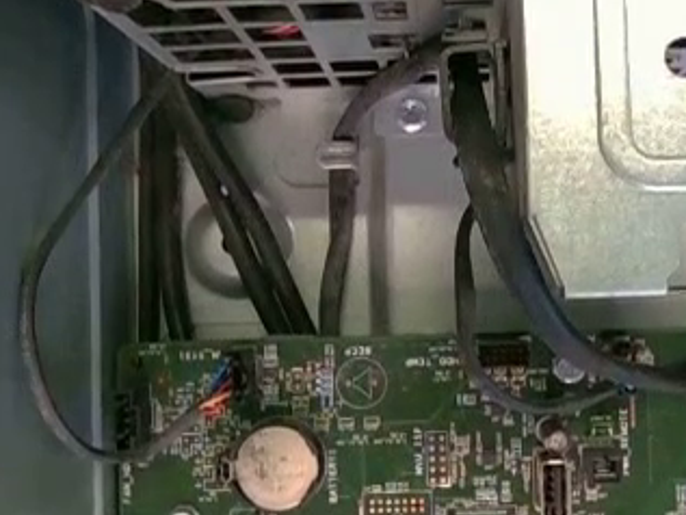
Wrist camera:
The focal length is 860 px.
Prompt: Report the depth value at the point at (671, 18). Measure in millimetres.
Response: about 125 millimetres

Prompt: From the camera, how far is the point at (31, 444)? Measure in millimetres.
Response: about 181 millimetres

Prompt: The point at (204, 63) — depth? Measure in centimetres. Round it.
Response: about 20 centimetres

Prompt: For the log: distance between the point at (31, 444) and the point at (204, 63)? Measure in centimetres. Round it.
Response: about 9 centimetres

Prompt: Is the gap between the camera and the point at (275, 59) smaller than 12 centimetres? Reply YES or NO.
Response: NO

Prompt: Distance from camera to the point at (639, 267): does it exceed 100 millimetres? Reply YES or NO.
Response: YES

